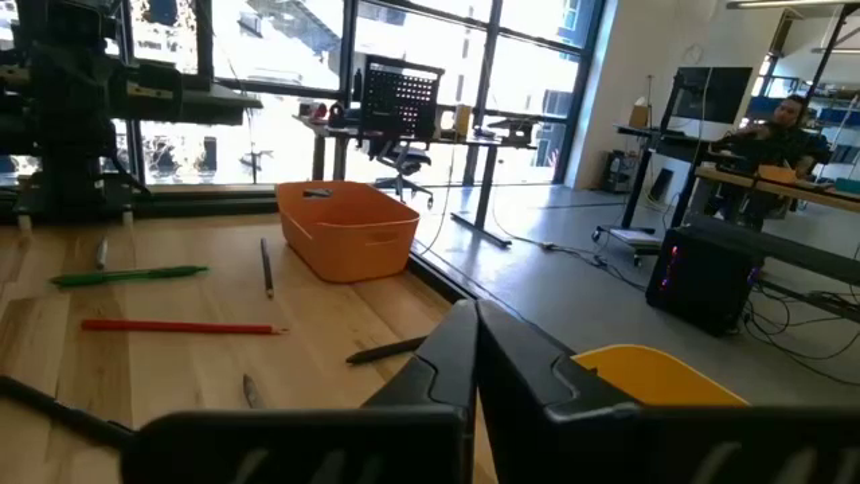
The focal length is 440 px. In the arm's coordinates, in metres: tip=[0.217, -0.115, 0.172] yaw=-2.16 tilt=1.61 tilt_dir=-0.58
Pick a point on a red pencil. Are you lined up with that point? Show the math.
Red pencil: pixel (97, 324)
Where the gripper would land if lowered straight down: below the image
Offset right in the image ≈ -0.289 m
Offset up in the image ≈ 0.240 m
Image right, in the arm's axes = (cos(yaw), sin(yaw)) = (cos(-2.16), sin(-2.16)) = (-0.556, -0.831)
Image up, in the arm's axes = (-sin(yaw), cos(yaw)) = (0.831, -0.556)
Move = offset right · image right + offset up · image up = -0.289 · (-0.556, -0.831) + 0.240 · (0.831, -0.556) = (0.360, 0.107) m
New position = tip + move = (0.217, -0.115) + (0.360, 0.107) = (0.577, -0.008) m
Length of the move = √(0.360² + 0.107²) = 0.376 m
Lined up (within 0.02 m)? 0.376 ≥ 0.02, so no
